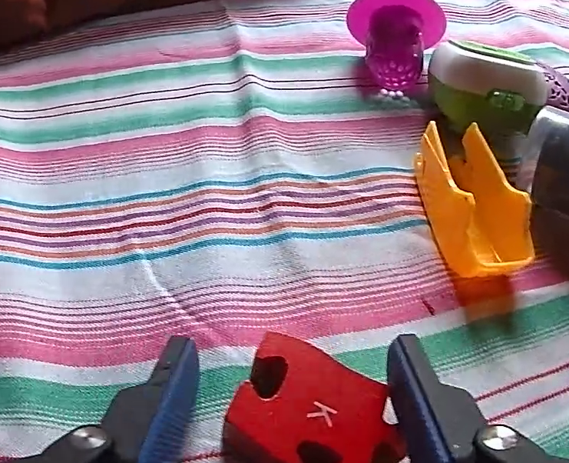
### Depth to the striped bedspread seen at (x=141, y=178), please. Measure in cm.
about 18.5 cm

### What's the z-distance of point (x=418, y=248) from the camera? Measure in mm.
about 165 mm

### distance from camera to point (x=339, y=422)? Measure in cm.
about 10.7 cm

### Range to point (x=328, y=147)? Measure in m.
about 0.203 m

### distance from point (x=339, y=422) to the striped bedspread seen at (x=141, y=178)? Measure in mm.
about 126 mm

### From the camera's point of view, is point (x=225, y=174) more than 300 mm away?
no

